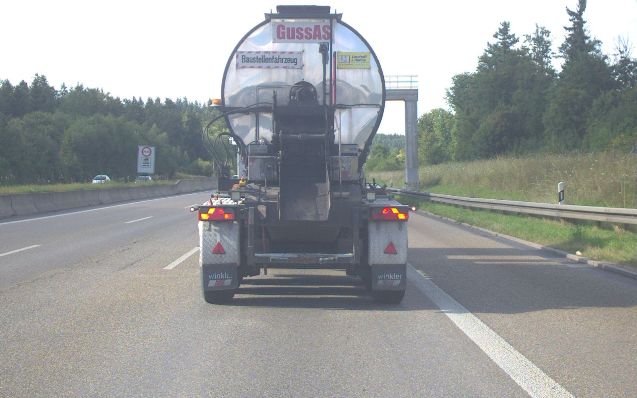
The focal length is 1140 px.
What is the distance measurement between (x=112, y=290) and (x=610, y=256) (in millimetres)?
9995

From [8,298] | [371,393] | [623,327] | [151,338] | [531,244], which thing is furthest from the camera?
[531,244]

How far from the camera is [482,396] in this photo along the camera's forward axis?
8036 mm

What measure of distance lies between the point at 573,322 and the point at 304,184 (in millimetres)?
3473

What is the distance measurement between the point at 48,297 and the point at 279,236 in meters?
3.29

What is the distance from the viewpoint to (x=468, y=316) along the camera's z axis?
12.6 meters

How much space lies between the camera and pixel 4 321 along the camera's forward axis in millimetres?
11970

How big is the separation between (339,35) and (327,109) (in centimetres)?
96

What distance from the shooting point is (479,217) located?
122 ft

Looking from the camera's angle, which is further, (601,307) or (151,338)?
(601,307)

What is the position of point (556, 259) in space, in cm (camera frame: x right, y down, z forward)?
(451, 121, 2136)

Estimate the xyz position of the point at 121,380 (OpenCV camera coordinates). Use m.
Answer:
(-1.46, 1.39, 8.53)

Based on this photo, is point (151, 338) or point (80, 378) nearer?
point (80, 378)

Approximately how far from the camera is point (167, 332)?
36.4 ft

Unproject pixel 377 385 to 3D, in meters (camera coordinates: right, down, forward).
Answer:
(0.45, 1.39, 8.38)

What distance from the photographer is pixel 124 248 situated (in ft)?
78.3

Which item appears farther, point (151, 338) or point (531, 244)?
point (531, 244)

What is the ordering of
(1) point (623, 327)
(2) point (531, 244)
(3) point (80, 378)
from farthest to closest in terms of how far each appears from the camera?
(2) point (531, 244) → (1) point (623, 327) → (3) point (80, 378)

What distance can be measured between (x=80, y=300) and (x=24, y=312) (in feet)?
4.51

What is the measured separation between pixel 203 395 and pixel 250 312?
4886mm

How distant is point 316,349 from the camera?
33.2ft

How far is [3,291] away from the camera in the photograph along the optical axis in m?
15.0

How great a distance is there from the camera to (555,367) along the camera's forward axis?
9.21 meters
